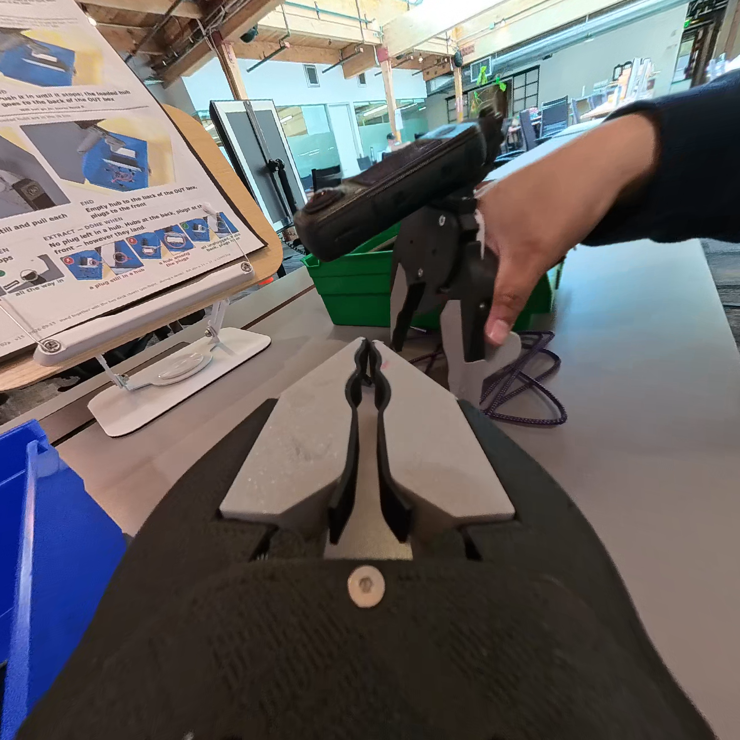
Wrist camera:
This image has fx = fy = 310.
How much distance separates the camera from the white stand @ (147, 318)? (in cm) Approximately 30.5 cm
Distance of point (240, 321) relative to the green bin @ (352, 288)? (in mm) Approximately 282 mm
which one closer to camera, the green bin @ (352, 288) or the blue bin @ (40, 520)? The blue bin
